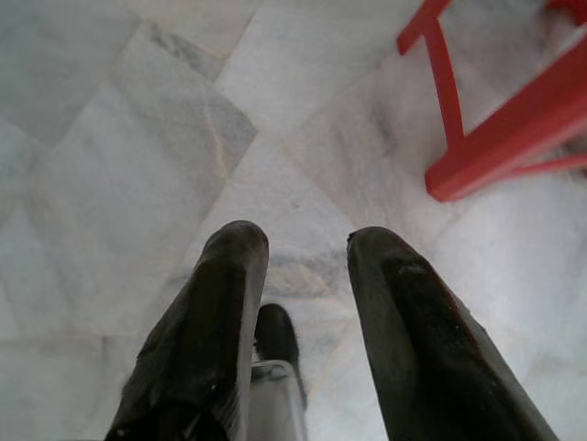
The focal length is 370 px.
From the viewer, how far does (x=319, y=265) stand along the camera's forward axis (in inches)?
26.03

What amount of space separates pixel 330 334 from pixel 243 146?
14.70 inches

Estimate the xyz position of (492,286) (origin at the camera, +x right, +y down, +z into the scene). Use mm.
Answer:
(348, 122, 650)

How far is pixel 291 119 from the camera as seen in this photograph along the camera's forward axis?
27.29 inches

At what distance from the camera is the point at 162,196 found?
2.265ft

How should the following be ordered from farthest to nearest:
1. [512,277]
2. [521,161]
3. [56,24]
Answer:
[56,24], [512,277], [521,161]

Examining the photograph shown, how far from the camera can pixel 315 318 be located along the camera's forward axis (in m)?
0.652

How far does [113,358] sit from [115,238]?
21.7cm

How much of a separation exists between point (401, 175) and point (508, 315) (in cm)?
30.7

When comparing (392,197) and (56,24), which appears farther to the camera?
(56,24)

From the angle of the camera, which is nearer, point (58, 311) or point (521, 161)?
point (521, 161)

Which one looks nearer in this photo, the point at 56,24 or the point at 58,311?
the point at 58,311

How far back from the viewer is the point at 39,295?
0.687 metres

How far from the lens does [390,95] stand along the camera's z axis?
688mm

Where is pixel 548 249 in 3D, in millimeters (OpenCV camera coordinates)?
(448, 58, 652)

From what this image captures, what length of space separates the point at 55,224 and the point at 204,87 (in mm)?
383

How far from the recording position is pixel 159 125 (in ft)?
2.316

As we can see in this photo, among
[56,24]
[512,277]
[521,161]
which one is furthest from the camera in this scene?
[56,24]

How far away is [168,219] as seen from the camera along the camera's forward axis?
0.685 metres

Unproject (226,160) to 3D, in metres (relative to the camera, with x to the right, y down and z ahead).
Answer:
(-0.125, -0.104, 0.691)

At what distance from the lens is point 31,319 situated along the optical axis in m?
0.684

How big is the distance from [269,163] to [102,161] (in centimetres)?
32.1

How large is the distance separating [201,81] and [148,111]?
117 millimetres
